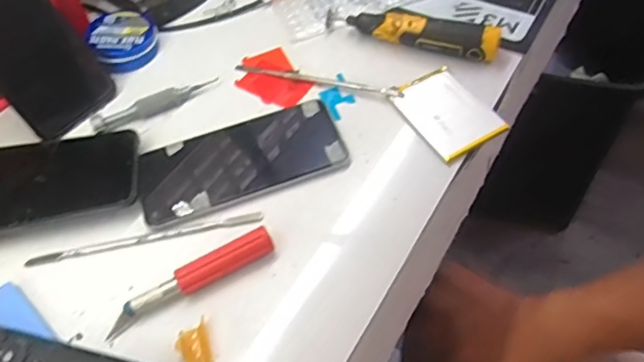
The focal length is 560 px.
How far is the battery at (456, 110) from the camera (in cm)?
46.6
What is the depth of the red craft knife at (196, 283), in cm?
37.5
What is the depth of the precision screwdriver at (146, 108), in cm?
48.7
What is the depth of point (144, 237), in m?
0.403
